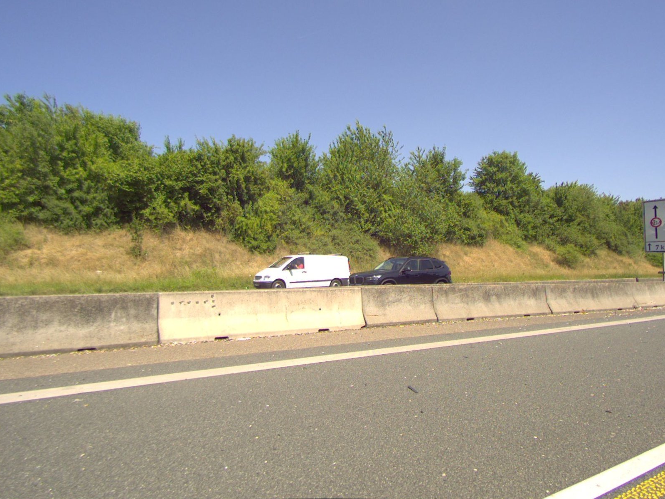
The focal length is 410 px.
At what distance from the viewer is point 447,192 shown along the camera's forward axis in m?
46.5

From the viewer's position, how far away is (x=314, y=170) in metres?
39.3

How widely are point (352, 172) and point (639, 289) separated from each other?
94.0 ft

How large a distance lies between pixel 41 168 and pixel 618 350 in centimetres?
3111

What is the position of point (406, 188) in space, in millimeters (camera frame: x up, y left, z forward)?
(5874, -7480, 41562)

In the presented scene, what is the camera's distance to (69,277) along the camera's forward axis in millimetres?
20743

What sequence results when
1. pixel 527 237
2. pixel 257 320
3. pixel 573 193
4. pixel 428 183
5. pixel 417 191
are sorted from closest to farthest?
pixel 257 320 → pixel 417 191 → pixel 428 183 → pixel 527 237 → pixel 573 193

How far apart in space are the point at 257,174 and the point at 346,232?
9.34 metres

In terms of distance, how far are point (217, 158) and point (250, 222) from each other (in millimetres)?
5648

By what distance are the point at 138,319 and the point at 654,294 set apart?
15.9 meters

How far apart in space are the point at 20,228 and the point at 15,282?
6.27 meters

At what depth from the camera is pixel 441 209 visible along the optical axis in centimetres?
4456

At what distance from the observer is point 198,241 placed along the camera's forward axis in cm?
3017

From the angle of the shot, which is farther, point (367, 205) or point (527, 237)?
point (527, 237)

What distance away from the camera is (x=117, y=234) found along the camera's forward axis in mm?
27914

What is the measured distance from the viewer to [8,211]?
24.9 meters

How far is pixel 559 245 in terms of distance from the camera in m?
52.4

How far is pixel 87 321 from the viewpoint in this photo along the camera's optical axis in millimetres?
6174

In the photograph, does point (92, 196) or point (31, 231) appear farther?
point (92, 196)

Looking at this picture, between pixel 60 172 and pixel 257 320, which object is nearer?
pixel 257 320

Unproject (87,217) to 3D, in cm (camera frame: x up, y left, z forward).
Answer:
(205, 1645, 2738)

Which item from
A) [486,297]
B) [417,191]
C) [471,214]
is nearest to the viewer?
[486,297]

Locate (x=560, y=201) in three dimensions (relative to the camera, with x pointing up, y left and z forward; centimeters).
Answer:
(689, -3372, 6090)
